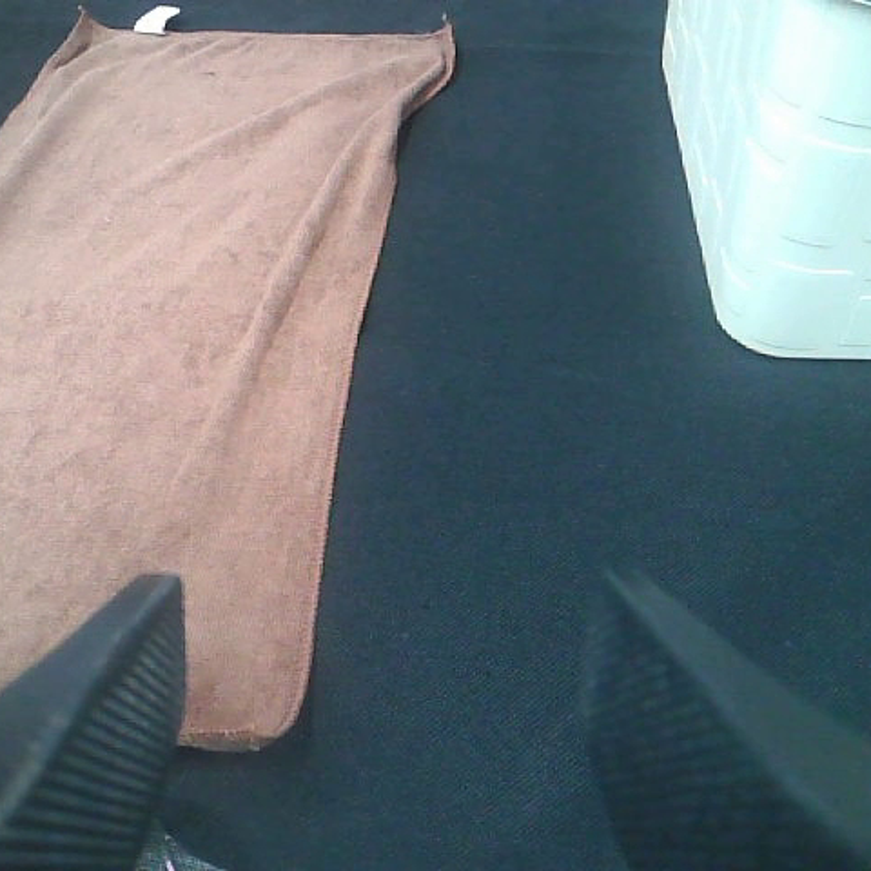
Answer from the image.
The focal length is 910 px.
Question: Along the line the hand is pointing, how far ahead of the fingertips does the brown plush towel @ x=82, y=391 lie (m)?
Answer: 0.357 m

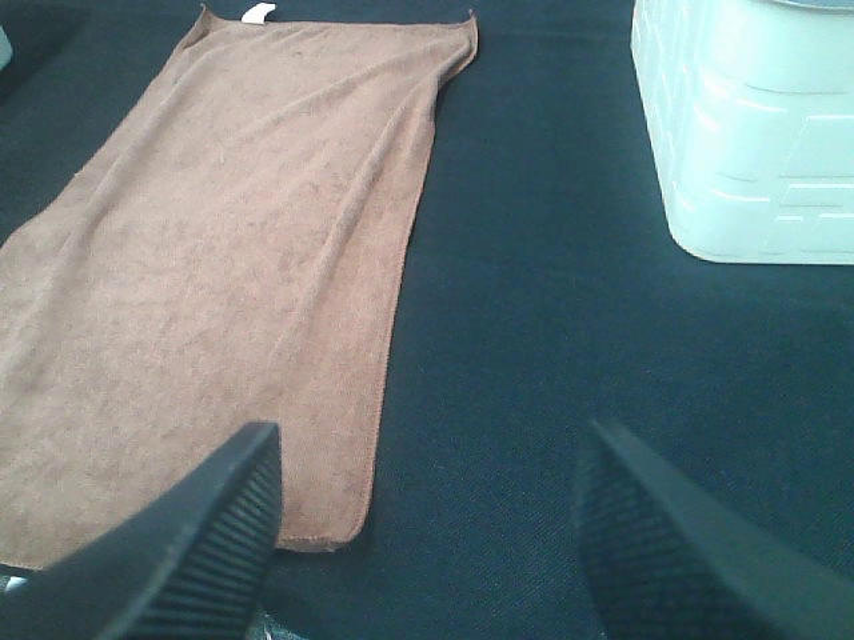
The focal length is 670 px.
Question: Along the line the hand is pointing, how far ahead of the fingertips does the brown plush towel @ x=206, y=283 lie (m)?
Answer: 0.359 m

